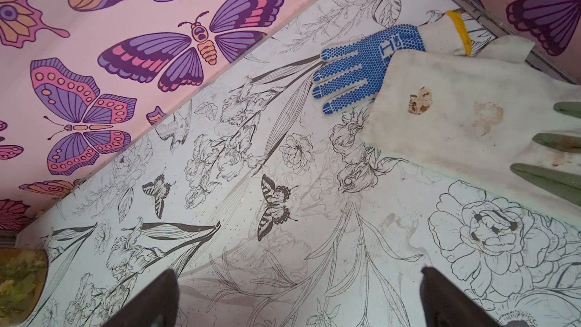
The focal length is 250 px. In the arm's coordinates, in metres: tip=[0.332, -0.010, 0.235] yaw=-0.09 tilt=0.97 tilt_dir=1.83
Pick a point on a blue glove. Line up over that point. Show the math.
Blue glove: at (368, 68)
Spot straight below the gripper: (388, 271)
Offset right in the image: about 0.007 m, after correcting for the viewing angle (in raw pixels, the point is left of the landing spot)
Offset up in the image: about 0.253 m
Image right, in the arm's axes = (cos(yaw), sin(yaw)) = (cos(-0.09), sin(-0.09)) = (0.996, -0.090)
Image up, in the arm's axes = (-sin(yaw), cos(yaw)) = (0.090, 0.996)
Move = offset right * image right + offset up * image up = 0.007 * (0.996, -0.090) + 0.253 * (0.090, 0.996) = (0.030, 0.251) m
Goal = tip + move = (0.332, -0.010) + (0.030, 0.251) = (0.362, 0.241) m
Distance to move = sqrt(0.030^2 + 0.251^2) = 0.253 m
Lined up to begin with (within 0.02 m)? 0.253 >= 0.02, so no
